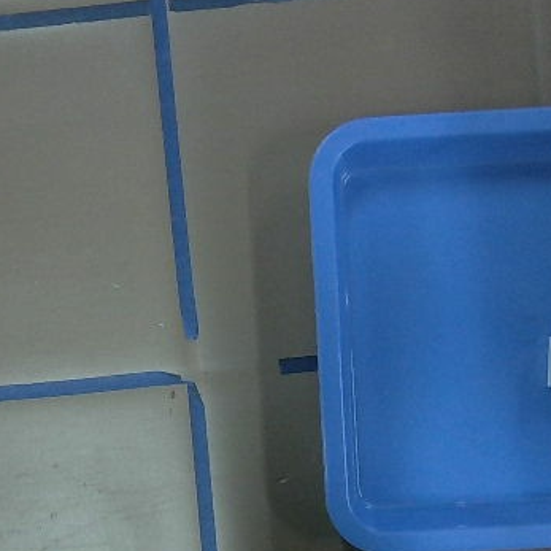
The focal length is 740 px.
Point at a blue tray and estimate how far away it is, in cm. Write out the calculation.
Location: (478, 235)
Opposite edges: (513, 112), (535, 547)
Span in pixels = sqrt((535 - 513)^2 + (547 - 112)^2) = 436 px
Actual span: about 26.3 cm
Depth = focal length * actual span / span in pixels = 740 * 26.3 / 436 = 44.6 cm
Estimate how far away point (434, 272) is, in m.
0.474
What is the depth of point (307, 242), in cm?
47.7
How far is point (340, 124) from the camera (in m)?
0.475
